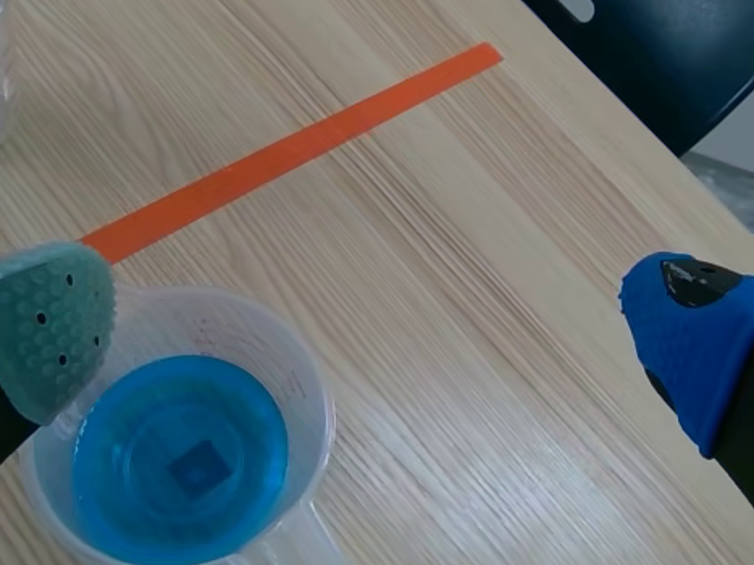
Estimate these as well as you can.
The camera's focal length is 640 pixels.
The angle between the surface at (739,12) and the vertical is 36 degrees.
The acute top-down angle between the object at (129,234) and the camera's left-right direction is 41 degrees.
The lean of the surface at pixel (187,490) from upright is 82 degrees.
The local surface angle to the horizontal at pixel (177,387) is 46 degrees.
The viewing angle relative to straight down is 30 degrees.
